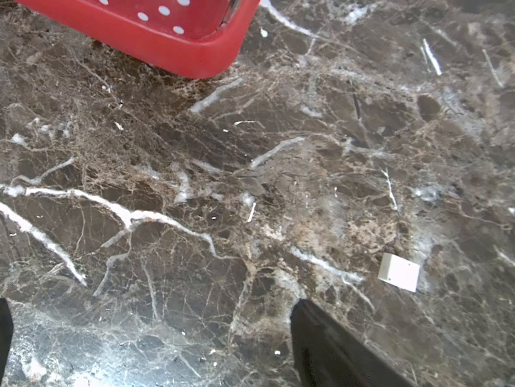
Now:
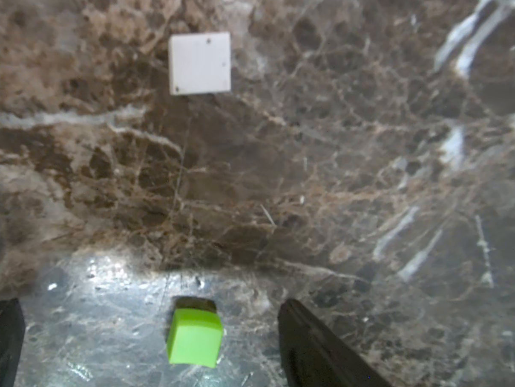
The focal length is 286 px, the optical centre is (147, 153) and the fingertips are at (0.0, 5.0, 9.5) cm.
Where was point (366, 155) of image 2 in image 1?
[479, 366]
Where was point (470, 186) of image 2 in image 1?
out of view
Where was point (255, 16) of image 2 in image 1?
[427, 261]
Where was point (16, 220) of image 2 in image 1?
[276, 303]
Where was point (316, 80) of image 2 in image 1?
[454, 308]
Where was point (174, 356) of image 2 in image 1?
out of view
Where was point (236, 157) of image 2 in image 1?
[403, 328]
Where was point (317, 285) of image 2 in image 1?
out of view
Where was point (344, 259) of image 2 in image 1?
out of view
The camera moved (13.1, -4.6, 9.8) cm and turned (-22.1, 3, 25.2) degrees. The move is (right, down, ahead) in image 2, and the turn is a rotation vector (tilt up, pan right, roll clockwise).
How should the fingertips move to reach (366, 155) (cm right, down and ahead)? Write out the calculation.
In image 1: (479, 366)
Lens distortion: small
With the camera's turn undone = (479, 366) rotated by (22.1, -3, -25.2) degrees = (446, 98)
Shift in x = 446 - 366 = 80 px
Pixels from centre = 446 - 147 = 299 px
Depth = (focal length * move right - pixels from centre * move ahead) / shift = (286 * 13.1 - 299 * 9.8) / 80 = (3746.6 - 2930.2) / 80 = 816.4 / 80 = 10.2 cm
Right of the camera = (x - centre x) * depth / focal length = (366 - 147) * 10.2 / 286 = 7.8 cm
Down from the camera = (y - centre y) * depth / focal length = (155 - 153) * 10.2 / 286 = 0.1 cm
Offset = (right, down, depth) - fingertips = (7.8, 0.1, 10.2) - (0.0, 5.0, 9.5) = (7.8, -4.9, 0.7) cm
Between the fingers? no
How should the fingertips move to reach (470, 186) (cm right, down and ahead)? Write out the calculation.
In image 1: out of view, so can't triangulate
Depth ~ 10.8 cm
Right of the camera = (x - centre x) * depth / focal length = (470 - 147) * 10.8 / 286 = 12.2 cm
Down from the camera = (y - centre y) * depth / focal length = (186 - 153) * 10.8 / 286 = 1.2 cm
Offset = (right, down, depth) - fingertips = (12.2, 1.2, 10.8) - (0.0, 5.0, 9.5) = (12.2, -3.8, 1.3) cm
Between the fingers? no
